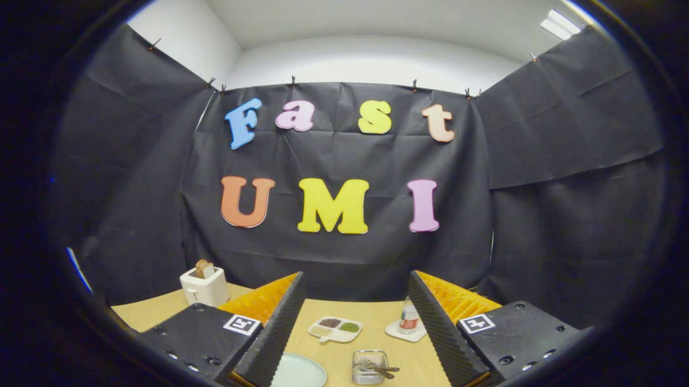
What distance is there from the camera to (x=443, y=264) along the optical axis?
2.951 ft

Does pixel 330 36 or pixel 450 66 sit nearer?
pixel 450 66

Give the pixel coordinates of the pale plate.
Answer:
[297,373]

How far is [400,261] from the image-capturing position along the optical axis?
913 mm

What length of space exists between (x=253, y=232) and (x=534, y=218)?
1.314m

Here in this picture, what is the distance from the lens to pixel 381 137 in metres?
1.005

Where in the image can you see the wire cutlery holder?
(369, 366)

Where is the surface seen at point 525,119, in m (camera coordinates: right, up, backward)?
(0.862, 0.401, -0.637)

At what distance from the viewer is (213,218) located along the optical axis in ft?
3.024

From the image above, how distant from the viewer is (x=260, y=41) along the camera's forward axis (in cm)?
136.4

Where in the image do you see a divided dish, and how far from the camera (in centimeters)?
[335,329], 53.6 centimeters

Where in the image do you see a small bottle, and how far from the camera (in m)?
[408, 318], 0.477 m

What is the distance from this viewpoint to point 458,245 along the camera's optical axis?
0.893 m

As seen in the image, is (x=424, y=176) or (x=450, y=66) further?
(x=450, y=66)

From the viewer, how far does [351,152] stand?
3.258ft

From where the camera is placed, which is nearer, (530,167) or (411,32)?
(530,167)

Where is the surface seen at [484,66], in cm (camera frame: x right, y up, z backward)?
(121.9, 130.0, -116.1)

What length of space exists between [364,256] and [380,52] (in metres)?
1.648

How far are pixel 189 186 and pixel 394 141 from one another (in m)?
1.141

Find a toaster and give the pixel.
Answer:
(204, 286)

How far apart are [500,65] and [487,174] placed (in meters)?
1.542

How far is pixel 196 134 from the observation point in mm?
946
